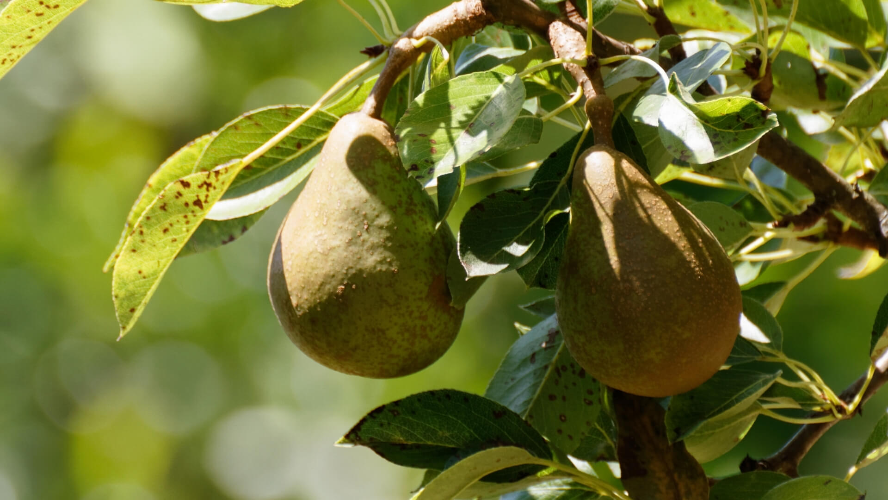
The z-distance from the camera to the pear at pixel (364, 261) is 41.2cm.
Checking the leaf with brown spot at pixel (445, 432) against point (792, 65), the one with less depth is the leaf with brown spot at pixel (445, 432).
The sunlit leaf at pixel (164, 237) lies at roughly 41.7cm from the camera.
